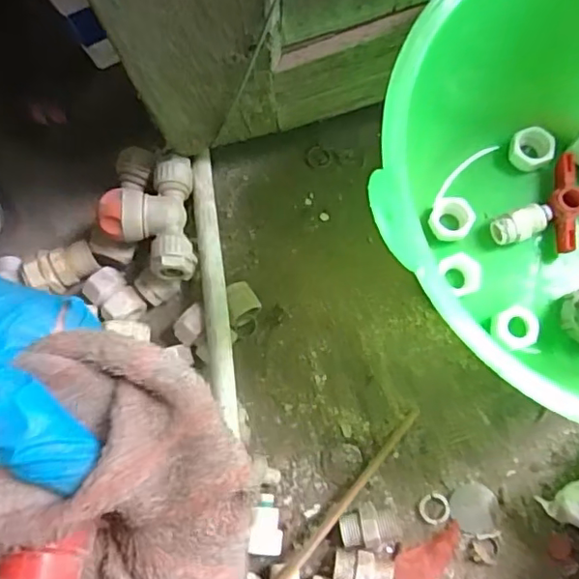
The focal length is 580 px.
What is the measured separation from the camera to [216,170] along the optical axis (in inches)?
18.42

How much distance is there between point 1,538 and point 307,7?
28.2cm

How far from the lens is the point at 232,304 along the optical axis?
1.376ft

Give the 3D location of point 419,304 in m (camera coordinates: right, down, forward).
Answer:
(0.097, 0.012, 0.439)

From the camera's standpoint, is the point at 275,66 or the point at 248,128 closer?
the point at 275,66

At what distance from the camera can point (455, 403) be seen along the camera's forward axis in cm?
42.4

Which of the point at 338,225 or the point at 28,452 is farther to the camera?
the point at 338,225

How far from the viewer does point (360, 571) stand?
384 mm

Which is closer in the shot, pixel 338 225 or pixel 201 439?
pixel 201 439

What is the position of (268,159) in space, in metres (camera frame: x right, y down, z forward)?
(-0.017, -0.103, 0.467)

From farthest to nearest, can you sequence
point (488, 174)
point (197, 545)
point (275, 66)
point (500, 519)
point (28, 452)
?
point (488, 174)
point (500, 519)
point (275, 66)
point (197, 545)
point (28, 452)

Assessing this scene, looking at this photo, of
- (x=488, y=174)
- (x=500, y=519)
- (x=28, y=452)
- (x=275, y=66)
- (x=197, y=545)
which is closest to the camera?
(x=28, y=452)

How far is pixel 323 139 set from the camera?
0.465 meters

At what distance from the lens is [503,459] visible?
0.414 meters

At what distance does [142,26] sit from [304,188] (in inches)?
8.14

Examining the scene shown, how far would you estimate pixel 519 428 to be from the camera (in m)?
0.418

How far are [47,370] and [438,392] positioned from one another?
1.017 feet

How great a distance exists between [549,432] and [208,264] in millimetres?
272

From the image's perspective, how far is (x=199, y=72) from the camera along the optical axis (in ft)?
1.071

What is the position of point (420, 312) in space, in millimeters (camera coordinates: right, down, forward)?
(99, 17, 437)

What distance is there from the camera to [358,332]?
437 mm

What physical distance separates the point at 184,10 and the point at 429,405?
0.993 ft

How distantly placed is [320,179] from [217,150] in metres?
0.085
